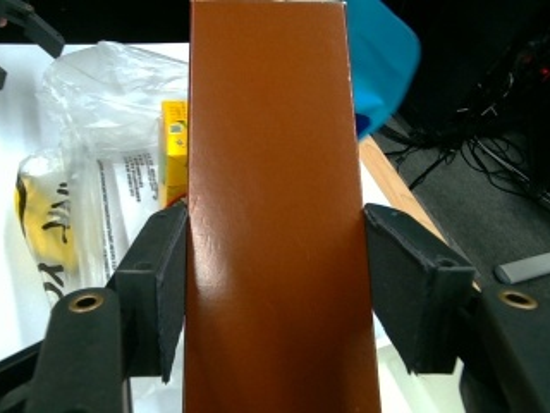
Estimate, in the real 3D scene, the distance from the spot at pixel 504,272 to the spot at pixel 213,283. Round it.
About 149 cm.
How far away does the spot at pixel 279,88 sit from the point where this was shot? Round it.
About 11 cm.
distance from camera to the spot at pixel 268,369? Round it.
About 9 cm.
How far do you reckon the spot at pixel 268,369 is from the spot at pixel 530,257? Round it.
About 161 cm.
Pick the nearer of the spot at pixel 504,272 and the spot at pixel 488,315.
The spot at pixel 488,315.
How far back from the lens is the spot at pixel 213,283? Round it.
About 9 cm.
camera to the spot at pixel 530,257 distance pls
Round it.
About 141 cm.
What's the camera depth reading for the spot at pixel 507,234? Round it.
About 150 cm.
